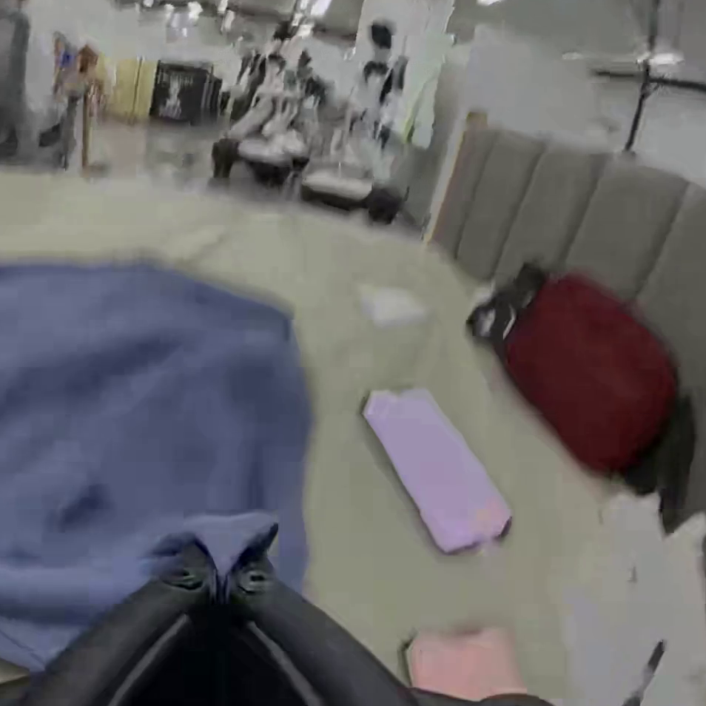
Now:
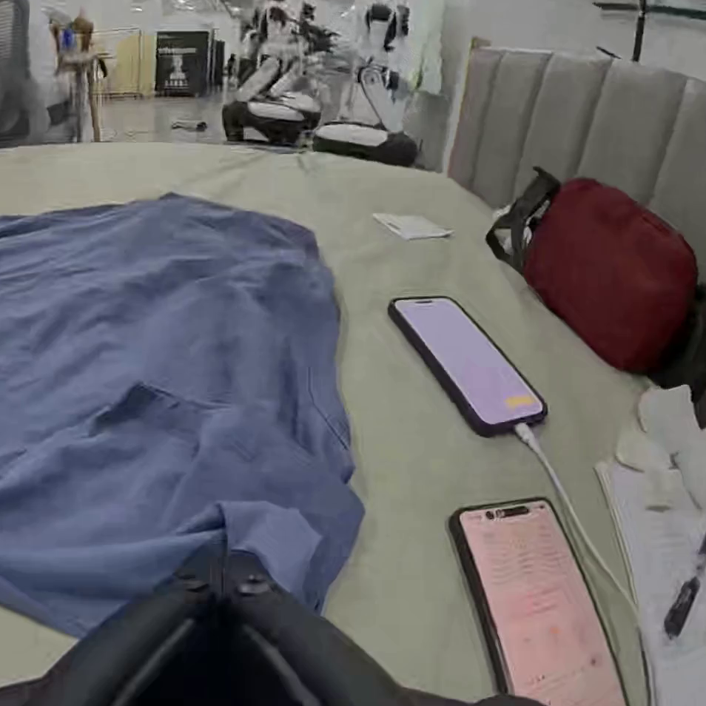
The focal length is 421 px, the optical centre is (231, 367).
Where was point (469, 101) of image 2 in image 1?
[461, 172]
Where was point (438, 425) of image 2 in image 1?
[399, 542]
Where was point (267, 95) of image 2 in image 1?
[259, 133]
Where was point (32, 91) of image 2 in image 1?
[24, 114]
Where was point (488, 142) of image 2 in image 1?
[475, 214]
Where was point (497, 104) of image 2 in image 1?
[489, 177]
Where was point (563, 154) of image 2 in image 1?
[554, 237]
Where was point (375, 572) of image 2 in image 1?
hidden
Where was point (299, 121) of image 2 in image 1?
[286, 165]
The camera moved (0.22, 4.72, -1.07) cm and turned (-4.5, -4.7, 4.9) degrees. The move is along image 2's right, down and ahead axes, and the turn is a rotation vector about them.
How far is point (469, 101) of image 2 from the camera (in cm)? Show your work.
In image 1: (461, 172)
Lens distortion: too large to triangulate
Depth ~ 74.0 cm
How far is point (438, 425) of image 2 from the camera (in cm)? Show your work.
In image 1: (399, 542)
Lens distortion: too large to triangulate
Depth ~ 26.2 cm
